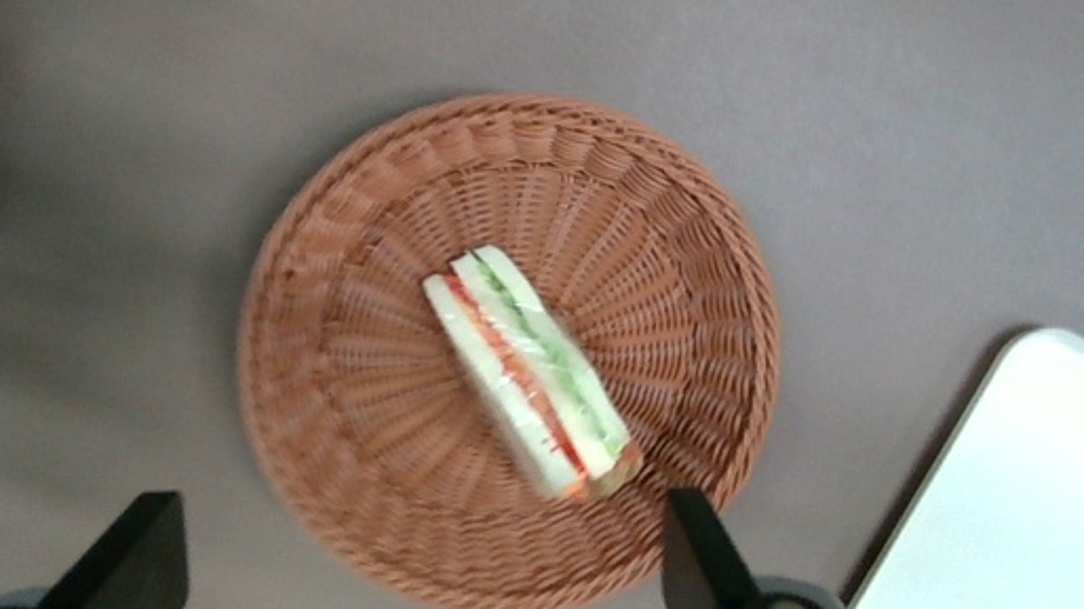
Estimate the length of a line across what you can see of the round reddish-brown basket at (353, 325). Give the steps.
Real size ≈ 28.9 cm
Edge pixels: (312, 531), (706, 171)
Size in the image = √((706 - 312)² + (531 - 171)²) = 534 px
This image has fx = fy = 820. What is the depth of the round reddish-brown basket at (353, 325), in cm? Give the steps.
Distance from the camera = focal length · real size / size in the image = 820 · 28.9 / 534 = 44.4 cm
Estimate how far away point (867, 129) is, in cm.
49.3
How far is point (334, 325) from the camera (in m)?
0.48
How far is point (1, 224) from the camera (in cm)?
46.3
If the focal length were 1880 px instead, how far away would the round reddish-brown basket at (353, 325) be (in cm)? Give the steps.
Distance from the camera = focal length · real size / size in the image = 1880 · 28.9 / 534 = 101.7 cm
